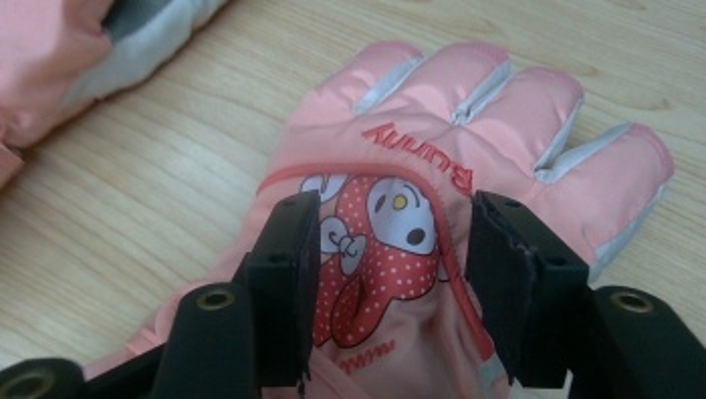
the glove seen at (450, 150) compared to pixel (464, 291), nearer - Pixel (464, 291).
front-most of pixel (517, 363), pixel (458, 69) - Pixel (517, 363).
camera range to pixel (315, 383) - 0.090 meters.
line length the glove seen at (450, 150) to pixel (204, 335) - 0.087 meters.
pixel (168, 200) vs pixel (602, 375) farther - Pixel (168, 200).
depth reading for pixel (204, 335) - 0.060 meters.
